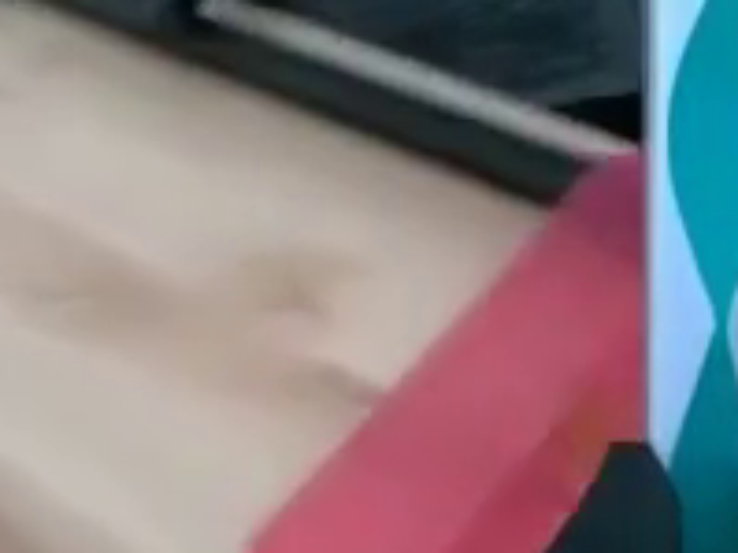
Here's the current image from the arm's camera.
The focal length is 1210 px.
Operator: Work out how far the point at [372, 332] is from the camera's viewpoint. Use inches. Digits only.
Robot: 17
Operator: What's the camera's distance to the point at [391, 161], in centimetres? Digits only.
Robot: 50
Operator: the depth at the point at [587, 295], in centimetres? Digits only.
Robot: 38
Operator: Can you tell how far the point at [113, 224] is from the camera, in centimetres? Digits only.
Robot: 51
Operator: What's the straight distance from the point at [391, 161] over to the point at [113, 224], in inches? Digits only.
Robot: 5
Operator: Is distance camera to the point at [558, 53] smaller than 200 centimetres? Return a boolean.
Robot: true
